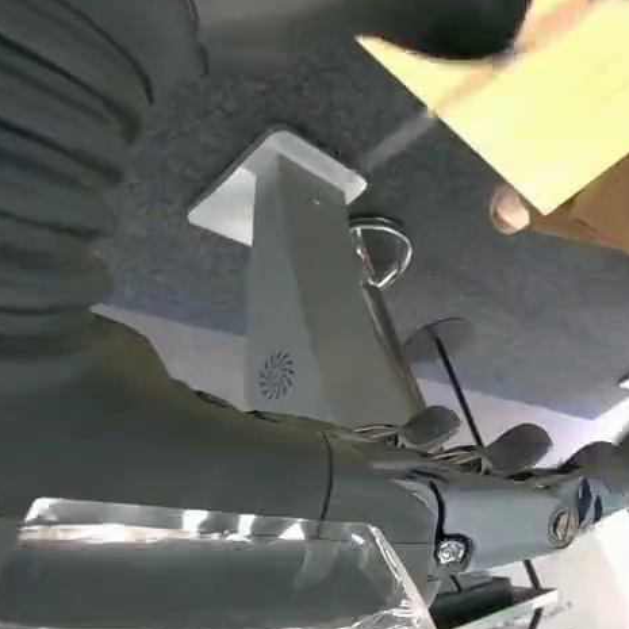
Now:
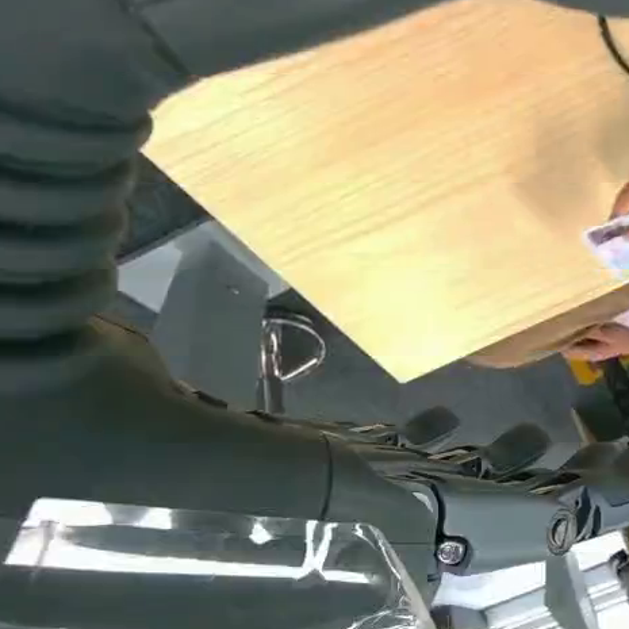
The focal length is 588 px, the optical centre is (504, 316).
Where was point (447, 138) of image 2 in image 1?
out of view
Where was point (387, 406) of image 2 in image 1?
[479, 295]
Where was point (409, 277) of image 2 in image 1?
[548, 76]
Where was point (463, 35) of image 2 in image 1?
out of view
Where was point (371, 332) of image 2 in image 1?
[512, 155]
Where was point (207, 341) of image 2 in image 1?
[307, 254]
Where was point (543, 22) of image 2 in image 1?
out of view
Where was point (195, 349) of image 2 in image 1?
[299, 263]
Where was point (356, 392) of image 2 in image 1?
[447, 287]
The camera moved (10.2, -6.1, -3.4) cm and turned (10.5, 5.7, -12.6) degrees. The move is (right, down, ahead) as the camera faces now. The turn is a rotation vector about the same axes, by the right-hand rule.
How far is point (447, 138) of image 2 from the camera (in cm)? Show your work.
In image 1: out of view, so can't triangulate
Depth by eye ≈ 41.5 cm
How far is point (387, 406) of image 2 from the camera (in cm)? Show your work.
In image 1: (479, 295)
Lens distortion: small
Corrected for the turn = (479, 295) rotated by (-10.5, -5.7, 12.6) degrees = (413, 391)
Disparity in x = 413 − 387 = 26 px
Pixels from centre = 413 − 504 = -91 px
Depth = (focal length × move right − pixels from centre × move ahead) ÷ disparity = (588 × 10.2 − (-91) × (-3.4)) ÷ 26 = (5997.6 − 309.4) ÷ 26 = 5688.2 ÷ 26 = 218.8 cm
